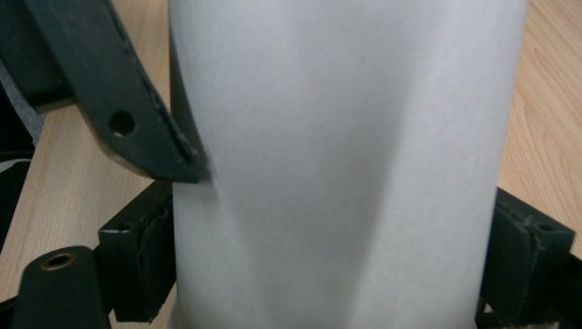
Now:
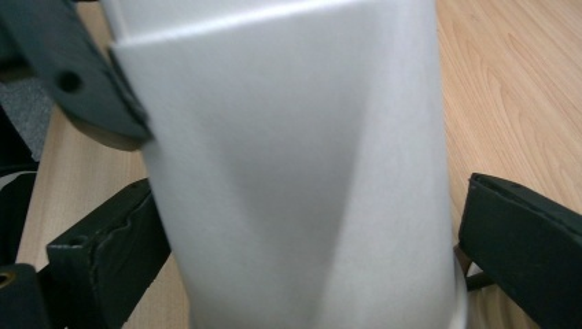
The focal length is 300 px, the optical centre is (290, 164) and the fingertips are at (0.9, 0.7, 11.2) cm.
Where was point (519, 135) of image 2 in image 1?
[543, 156]
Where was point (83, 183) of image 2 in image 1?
[78, 179]
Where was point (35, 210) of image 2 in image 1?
[23, 206]
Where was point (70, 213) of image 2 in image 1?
[61, 210]
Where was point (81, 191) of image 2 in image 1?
[75, 187]
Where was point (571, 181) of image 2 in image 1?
out of view
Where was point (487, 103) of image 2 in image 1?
[511, 121]
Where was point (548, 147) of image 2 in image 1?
[573, 171]
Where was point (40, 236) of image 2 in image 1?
[27, 234]
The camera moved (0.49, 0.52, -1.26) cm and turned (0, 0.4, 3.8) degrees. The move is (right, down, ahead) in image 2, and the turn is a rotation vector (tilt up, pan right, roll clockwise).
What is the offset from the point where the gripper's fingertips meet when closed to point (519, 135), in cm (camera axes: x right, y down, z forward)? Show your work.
Match in image 1: (543, 156)
Lens distortion: small
With the camera's turn undone = (543, 156) rotated by (0, -0.4, -3.8) degrees = (538, 139)
Parallax in x = 538 - 519 = 19 px
Pixels from centre = 538 - 290 = 248 px
Depth = (focal length * move right - pixels from centre * move ahead) / parallax = (300 * 0.49 - 248 * (-1.26)) / 19 = (147 - (-312.48)) / 19 = 459.48 / 19 = 24.2 cm
Right of the camera ≈ 18.7 cm
Down from the camera ≈ -2.4 cm
From the fingertips = (right, down, depth) - fingertips = (18.7, -2.4, 24.2) - (0.9, 0.7, 11.2) = (17.8, -3.1, 13.0) cm
Is that point where the fingertips would close? no
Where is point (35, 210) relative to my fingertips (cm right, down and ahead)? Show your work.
Match in image 1: (23, 206)
Lens distortion: small
With the camera's turn undone = (23, 206) rotated by (0, -0.4, -3.8) degrees = (23, 224)
Parallax in y = 224 - 210 = 14 px
Pixels from centre = 224 - 164 = 60 px
Depth = (focal length * move down - pixels from centre * move ahead) / parallax = (300 * 0.52 - 60 * (-1.26)) / 14 = (156 - (-75.6)) / 14 = 231.6 / 14 = 16.5 cm
Right of the camera ≈ -14.2 cm
Down from the camera ≈ 2.6 cm
From the fingertips = (right, down, depth) - fingertips = (-14.2, 2.6, 16.5) - (0.9, 0.7, 11.2) = (-15.1, 1.9, 5.3) cm
Is that point where the fingertips would close? no
